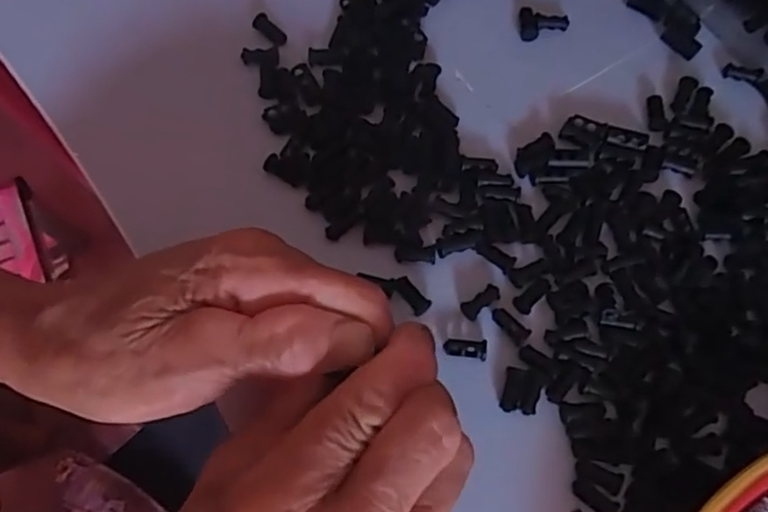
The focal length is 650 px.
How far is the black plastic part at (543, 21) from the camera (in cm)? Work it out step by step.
Opposite edges: (518, 23), (569, 23)
Physical size: about 2.4 cm
Size in the image = 569 - 518 = 51 px
Depth = focal length * physical size / size in the image = 650 * 2.4 / 51 = 30.6 cm
